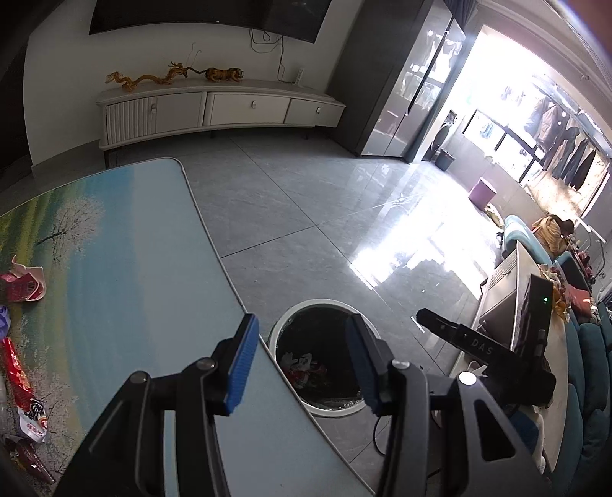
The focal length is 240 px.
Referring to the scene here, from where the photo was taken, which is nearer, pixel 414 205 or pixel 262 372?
pixel 262 372

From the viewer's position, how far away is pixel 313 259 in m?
0.936

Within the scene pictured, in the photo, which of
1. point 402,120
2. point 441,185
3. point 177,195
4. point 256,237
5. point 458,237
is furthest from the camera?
point 441,185

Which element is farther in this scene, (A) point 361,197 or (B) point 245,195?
(A) point 361,197

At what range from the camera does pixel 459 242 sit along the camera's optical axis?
153.9 centimetres

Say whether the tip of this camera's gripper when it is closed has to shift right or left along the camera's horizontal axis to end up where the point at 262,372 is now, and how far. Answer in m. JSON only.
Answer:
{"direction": "left", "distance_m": 0.035}

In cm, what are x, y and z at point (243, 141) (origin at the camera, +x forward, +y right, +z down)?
(142.9, -40.9, -79.5)

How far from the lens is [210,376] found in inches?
2.72

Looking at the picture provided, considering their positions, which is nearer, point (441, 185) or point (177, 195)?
point (177, 195)

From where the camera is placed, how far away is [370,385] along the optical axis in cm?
7.3

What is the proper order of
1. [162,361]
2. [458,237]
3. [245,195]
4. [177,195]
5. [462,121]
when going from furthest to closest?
[462,121]
[458,237]
[245,195]
[177,195]
[162,361]

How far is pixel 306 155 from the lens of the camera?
5.106 ft

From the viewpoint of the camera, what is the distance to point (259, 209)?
1.028 m

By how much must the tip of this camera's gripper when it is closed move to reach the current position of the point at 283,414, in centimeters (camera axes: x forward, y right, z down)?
(3.6, -1.6, 9.8)

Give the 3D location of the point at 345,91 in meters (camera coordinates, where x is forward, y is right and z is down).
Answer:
(1.643, 0.373, -1.436)

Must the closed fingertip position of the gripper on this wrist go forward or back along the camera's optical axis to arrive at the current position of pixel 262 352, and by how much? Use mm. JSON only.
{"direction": "forward", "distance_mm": 68}

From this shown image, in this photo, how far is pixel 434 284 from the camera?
3.608 feet

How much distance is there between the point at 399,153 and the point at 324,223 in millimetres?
1722

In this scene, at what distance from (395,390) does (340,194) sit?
1347mm

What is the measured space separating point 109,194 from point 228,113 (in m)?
1.242

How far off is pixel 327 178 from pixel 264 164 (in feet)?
1.309

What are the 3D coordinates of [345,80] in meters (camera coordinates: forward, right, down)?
(1.587, 0.374, -1.541)

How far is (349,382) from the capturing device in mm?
514

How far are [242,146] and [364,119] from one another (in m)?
1.020

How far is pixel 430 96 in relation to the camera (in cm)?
164.4

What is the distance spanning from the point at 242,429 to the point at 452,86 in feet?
9.500

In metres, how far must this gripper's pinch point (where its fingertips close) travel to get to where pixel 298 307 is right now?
0.336
